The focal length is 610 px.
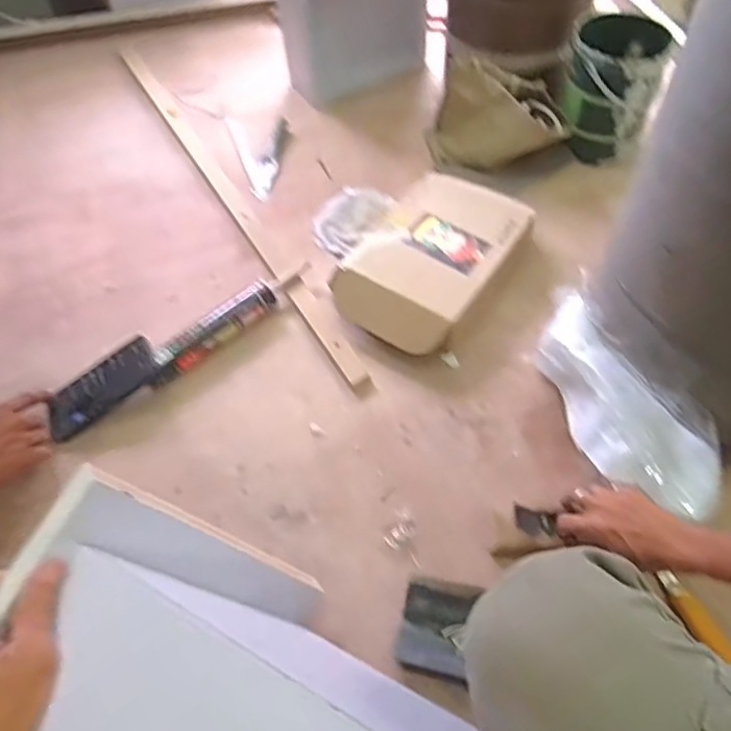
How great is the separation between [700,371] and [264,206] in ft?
2.550

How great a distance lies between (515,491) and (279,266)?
52.4 centimetres

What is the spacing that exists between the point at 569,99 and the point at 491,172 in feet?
0.636

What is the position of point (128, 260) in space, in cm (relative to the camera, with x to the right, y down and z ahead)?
(-41.0, -18.5, 108.2)

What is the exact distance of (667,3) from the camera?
1769 millimetres

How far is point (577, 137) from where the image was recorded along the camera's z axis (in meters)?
1.103

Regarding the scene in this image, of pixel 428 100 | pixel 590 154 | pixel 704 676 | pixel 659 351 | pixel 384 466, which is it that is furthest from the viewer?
pixel 428 100

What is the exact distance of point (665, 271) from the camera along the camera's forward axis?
2.261 feet

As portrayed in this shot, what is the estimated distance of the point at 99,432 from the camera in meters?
0.878

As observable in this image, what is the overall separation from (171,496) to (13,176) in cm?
77.9

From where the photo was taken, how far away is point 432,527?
30.99 inches

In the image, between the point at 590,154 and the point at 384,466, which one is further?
the point at 590,154

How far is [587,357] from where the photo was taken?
2.563 ft

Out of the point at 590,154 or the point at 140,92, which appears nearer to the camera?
the point at 590,154

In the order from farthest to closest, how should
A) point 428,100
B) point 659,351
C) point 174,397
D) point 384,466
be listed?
1. point 428,100
2. point 174,397
3. point 384,466
4. point 659,351

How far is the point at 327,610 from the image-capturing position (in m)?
0.733

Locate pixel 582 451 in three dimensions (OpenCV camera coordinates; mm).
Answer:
(281, 110, 780)

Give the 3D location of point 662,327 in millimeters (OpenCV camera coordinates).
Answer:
(368, -46, 729)

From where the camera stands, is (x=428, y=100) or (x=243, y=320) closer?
(x=243, y=320)

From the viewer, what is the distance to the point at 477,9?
1.112 meters

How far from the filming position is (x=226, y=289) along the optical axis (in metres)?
1.021

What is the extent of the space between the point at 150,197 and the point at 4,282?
28.4cm

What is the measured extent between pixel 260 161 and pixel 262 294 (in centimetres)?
37.4
